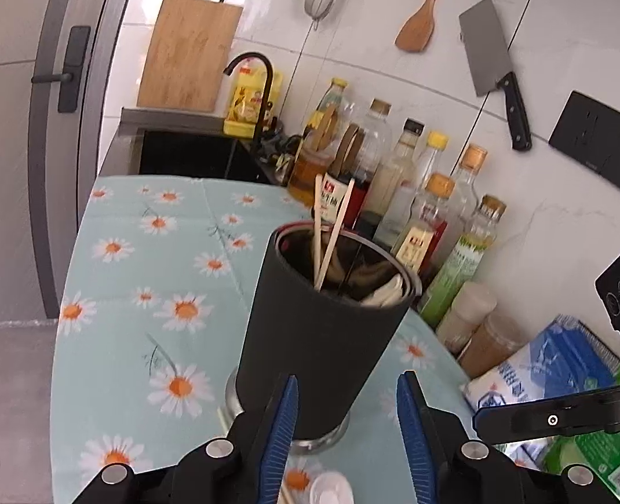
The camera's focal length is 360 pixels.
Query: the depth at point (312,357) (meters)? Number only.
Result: 0.220
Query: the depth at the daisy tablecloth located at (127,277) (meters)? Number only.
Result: 0.399
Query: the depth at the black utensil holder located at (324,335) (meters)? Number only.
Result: 0.210
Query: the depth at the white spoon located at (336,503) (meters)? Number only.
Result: 0.218
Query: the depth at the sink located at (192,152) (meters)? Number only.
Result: 1.041
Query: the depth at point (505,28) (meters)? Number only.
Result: 0.425
